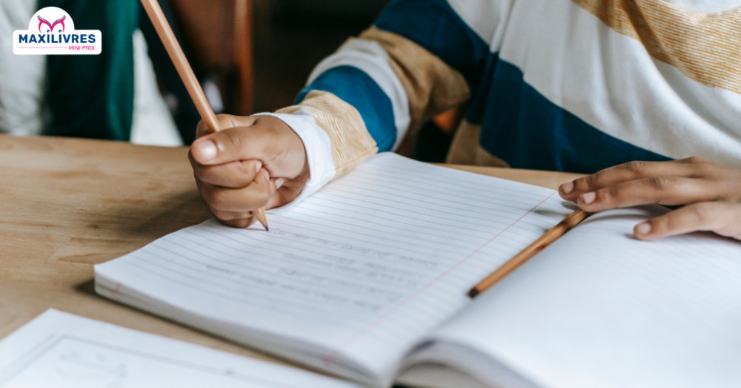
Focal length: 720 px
Query: Width of the wooden pencil located at (529, 251) greater than 2cm?
(A) No
(B) Yes
Result: A
